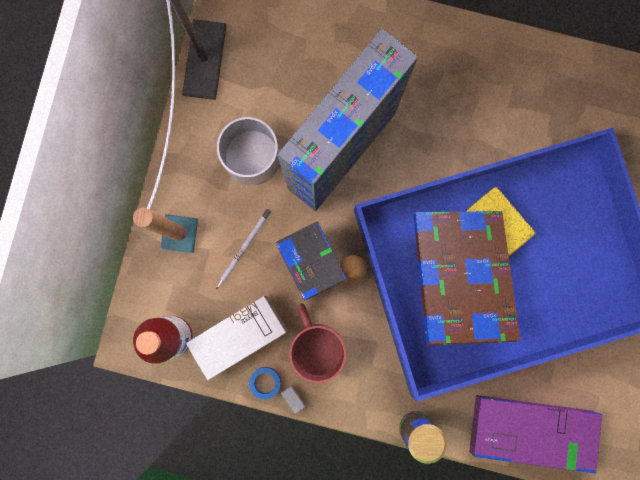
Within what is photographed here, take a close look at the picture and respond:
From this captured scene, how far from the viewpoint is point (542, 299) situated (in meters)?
1.205

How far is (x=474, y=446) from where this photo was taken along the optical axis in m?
1.159

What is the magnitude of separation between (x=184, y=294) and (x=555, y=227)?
0.589 meters

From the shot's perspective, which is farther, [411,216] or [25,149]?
[411,216]

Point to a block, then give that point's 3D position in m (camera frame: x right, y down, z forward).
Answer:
(293, 399), at (-0.040, 0.241, 1.172)

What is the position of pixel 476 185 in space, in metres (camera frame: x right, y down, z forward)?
(0.246, -0.086, 1.218)

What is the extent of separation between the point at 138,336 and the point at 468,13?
0.718 meters

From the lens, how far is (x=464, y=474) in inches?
80.10

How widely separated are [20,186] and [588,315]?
0.842m

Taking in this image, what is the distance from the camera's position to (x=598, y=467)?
1189 mm

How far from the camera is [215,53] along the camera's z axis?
1.222 meters

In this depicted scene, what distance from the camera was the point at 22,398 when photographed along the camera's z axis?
205.1 centimetres

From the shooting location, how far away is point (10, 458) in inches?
80.31

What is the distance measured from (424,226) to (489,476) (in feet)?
3.745

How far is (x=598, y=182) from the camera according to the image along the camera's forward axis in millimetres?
1218

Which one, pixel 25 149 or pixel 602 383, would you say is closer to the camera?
pixel 25 149

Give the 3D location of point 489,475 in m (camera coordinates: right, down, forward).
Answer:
(0.445, 0.618, 2.034)

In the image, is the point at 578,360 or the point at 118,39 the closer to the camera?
the point at 118,39
